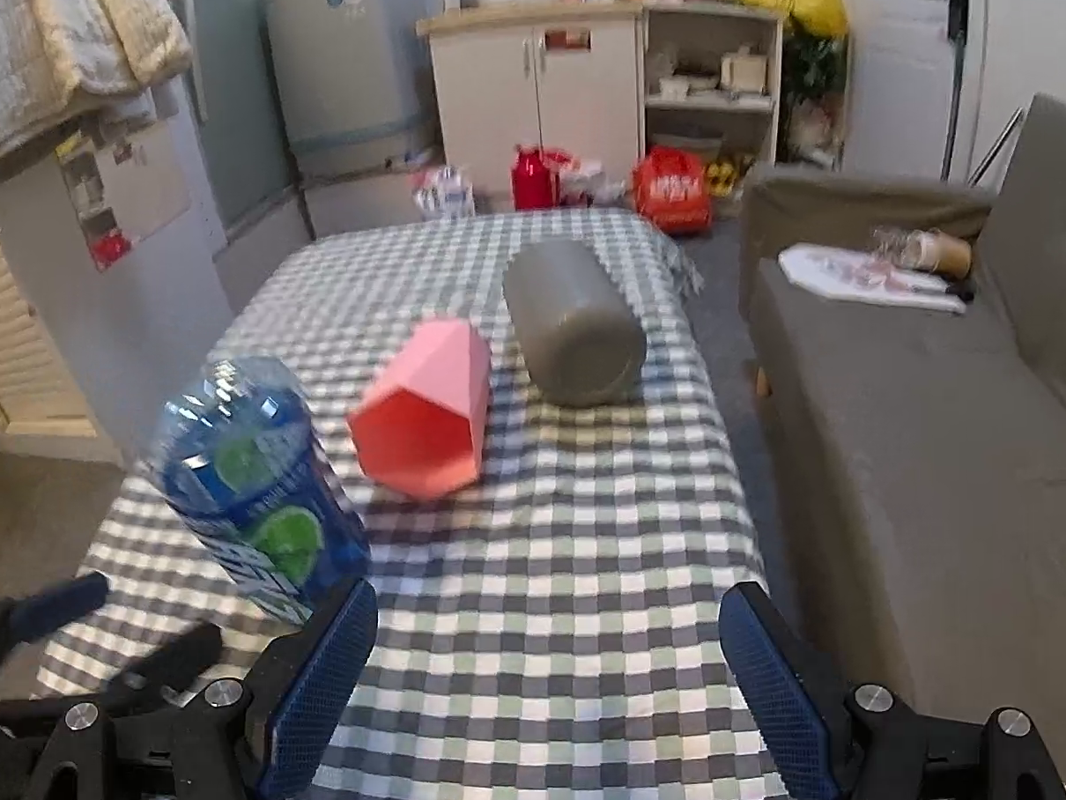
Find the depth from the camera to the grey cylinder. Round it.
28 cm
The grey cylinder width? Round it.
6 cm
